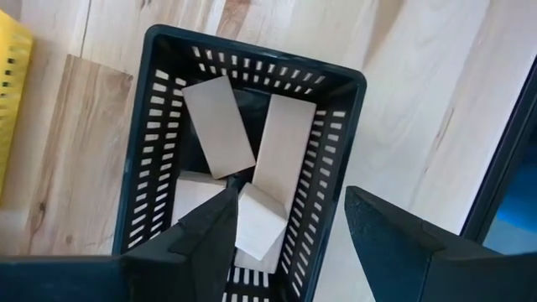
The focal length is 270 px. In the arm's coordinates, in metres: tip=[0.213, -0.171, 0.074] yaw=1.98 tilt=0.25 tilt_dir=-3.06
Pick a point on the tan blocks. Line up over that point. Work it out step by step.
Tan blocks: pixel (251, 159)
Going straight down, the gripper lands at: (276, 170)
Error right in the picture ≈ -0.017 m
Error up in the picture ≈ 0.008 m
Picture right, in the arm's axes = (cos(yaw), sin(yaw)) = (cos(1.98), sin(1.98)) = (-0.398, 0.917)
Picture up, in the arm's axes = (-sin(yaw), cos(yaw)) = (-0.917, -0.398)
Move = error right * picture right + error up * picture up = -0.017 * (-0.398, 0.917) + 0.008 * (-0.917, -0.398) = (-0.001, -0.019) m
Target = tip + move = (0.213, -0.171) + (-0.001, -0.019) = (0.212, -0.190) m
Length of the move = sqrt((-0.001)^2 + (-0.019)^2) = 0.019 m
Lined up before the move (within 0.02 m)? 0.019 < 0.02, so yes
